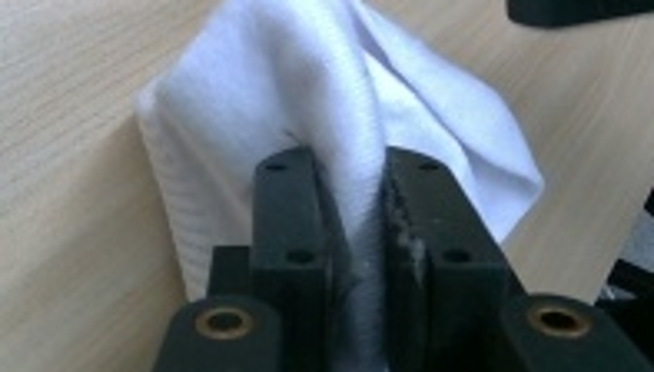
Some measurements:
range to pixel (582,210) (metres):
0.273
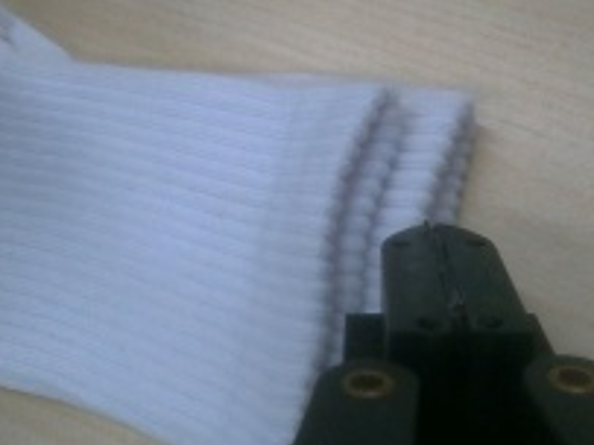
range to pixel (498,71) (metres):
0.122
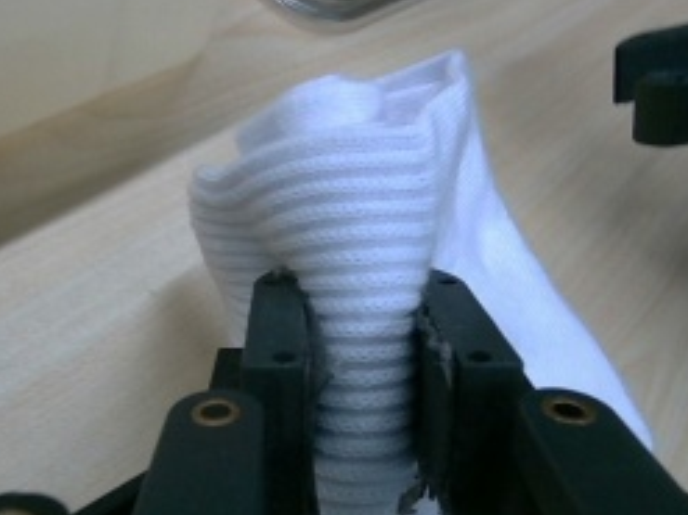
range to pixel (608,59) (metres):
0.342
